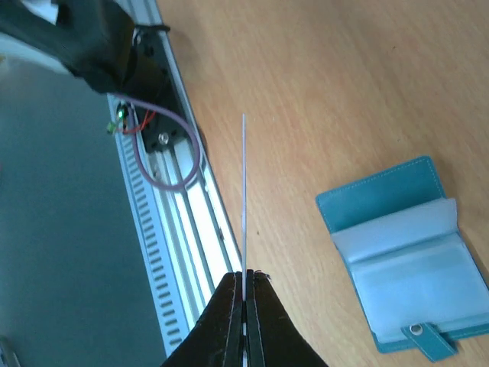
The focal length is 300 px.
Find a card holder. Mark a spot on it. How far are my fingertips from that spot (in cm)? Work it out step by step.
Where the fingertips would meet: pixel (244, 287), depth ≈ 9.5 cm
Card holder: pixel (422, 290), depth ≈ 25.2 cm
Forward = object depth - fingertip depth = 25.2 - 9.5 = 15.7 cm
Right of the fingertips ≈ 15.2 cm
Down from the fingertips ≈ 5.9 cm
Distance = √(forward² + right² + down²) = √(15.7² + 15.2² + 5.9²) = 22.6 cm
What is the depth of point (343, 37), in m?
0.340
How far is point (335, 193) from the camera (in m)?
0.279
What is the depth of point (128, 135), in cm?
44.2
